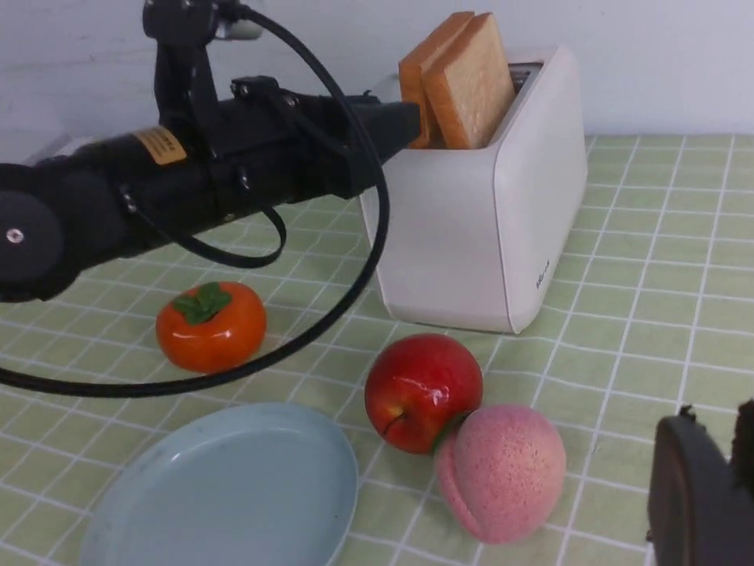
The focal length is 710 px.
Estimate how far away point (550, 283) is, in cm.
62.9
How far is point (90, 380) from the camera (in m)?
0.658
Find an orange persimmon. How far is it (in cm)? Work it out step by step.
Position in the image: (210, 325)
Opposite edges: (163, 352), (261, 303)
Apparent span = √((261 − 163)² + (352 − 303)²) = 110 px
Real span ≈ 8.9 cm
Distance from the camera = focal length × real span ÷ apparent span = 710 × 8.9 ÷ 110 = 57.4 cm
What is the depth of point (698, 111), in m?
0.754
